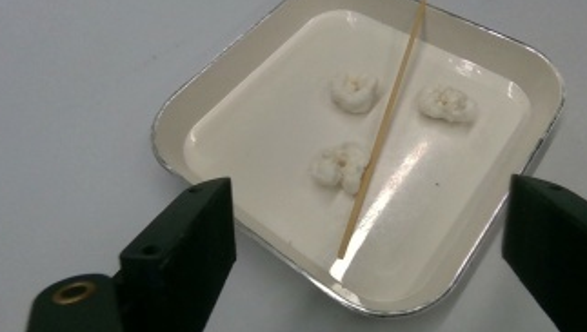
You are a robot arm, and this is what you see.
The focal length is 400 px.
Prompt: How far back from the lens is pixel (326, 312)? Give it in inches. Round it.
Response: 6 inches

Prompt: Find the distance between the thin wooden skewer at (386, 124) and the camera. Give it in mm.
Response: 188 millimeters

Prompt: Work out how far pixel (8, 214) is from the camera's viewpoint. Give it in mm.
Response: 196 millimeters

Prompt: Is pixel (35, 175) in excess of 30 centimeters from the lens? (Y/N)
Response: N

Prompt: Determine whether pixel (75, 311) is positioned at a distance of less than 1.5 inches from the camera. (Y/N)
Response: N

